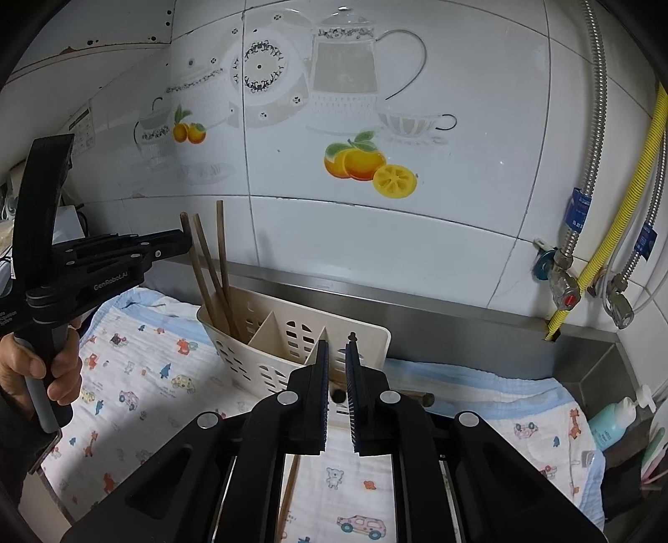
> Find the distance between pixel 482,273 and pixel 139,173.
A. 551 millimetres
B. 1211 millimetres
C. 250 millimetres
A
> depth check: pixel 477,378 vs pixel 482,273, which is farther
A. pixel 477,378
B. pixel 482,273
A
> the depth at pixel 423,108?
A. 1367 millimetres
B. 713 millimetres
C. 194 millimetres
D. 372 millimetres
C
